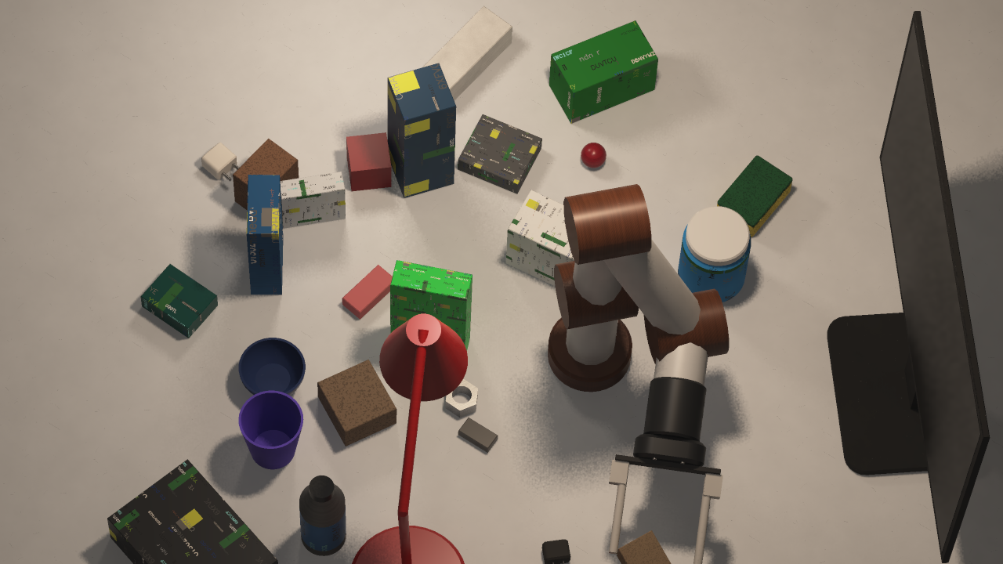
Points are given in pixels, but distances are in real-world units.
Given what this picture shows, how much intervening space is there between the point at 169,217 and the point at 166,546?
0.490 metres

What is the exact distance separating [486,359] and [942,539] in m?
0.635

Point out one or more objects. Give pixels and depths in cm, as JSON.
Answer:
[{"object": "block", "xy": [367, 292], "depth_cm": 464.3}]

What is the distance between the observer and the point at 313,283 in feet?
15.320

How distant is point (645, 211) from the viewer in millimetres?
4261

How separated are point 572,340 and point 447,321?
159 mm

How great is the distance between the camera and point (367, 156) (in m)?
4.700

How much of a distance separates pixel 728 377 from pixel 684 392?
217mm

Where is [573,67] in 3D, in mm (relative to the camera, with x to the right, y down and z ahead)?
(94, -277, 4738)

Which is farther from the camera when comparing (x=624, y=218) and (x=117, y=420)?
(x=117, y=420)

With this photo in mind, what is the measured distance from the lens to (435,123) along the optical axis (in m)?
4.589

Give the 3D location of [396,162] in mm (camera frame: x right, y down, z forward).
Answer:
(-135, -153, 4709)

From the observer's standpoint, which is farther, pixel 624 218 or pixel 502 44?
pixel 502 44

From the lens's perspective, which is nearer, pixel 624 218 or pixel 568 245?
pixel 624 218

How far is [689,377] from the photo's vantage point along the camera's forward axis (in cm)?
442.5

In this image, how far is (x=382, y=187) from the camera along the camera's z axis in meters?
4.737

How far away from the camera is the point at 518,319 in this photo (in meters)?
4.653

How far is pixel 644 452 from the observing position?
440.9 centimetres
